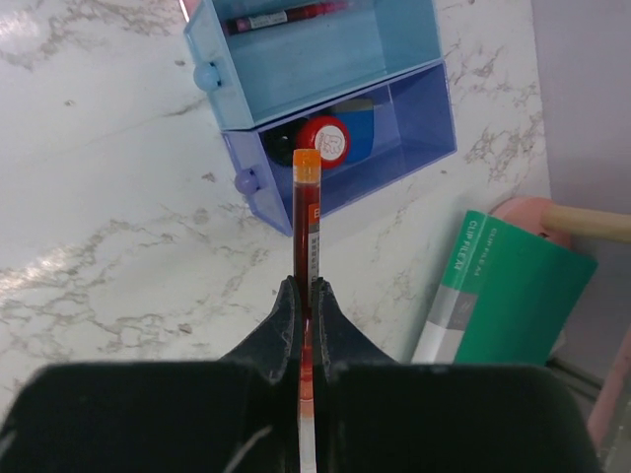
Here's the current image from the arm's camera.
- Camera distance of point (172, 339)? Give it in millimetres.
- 320 mm
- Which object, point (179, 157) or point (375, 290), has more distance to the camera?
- point (375, 290)
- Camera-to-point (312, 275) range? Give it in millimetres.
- 141 mm
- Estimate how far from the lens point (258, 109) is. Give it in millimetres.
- 308 mm
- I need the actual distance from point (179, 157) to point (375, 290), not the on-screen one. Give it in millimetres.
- 234 mm
